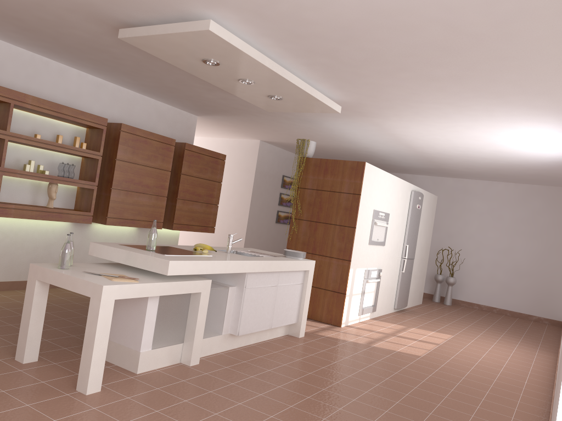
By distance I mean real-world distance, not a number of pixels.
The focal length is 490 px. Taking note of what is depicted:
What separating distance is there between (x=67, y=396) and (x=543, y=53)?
360cm

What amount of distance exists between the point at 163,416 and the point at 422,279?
687 cm

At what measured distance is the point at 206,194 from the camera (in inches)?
279

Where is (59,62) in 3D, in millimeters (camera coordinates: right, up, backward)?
(-2399, 1608, -5273)

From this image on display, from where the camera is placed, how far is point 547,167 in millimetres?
7140

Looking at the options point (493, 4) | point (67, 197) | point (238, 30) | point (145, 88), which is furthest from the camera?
point (145, 88)

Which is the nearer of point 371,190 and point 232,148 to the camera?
point 371,190

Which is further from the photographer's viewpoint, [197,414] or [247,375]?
[247,375]

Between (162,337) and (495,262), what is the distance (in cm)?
767

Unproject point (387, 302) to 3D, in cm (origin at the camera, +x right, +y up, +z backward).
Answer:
(158, -136, -720)

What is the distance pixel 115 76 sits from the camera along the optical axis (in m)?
5.54

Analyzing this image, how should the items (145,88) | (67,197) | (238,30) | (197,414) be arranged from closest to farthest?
(197,414)
(238,30)
(67,197)
(145,88)

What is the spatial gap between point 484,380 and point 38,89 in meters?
5.29

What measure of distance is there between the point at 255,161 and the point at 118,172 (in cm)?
338

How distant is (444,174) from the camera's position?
9.49 metres

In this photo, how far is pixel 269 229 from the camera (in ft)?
30.7

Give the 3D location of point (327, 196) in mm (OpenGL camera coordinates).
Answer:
(574, 173, -6029)

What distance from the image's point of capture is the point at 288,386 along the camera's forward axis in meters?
3.50

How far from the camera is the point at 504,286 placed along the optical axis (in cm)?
920

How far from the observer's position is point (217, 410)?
2.89 meters

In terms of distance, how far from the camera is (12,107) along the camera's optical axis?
4.57 metres

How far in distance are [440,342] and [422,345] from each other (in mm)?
434
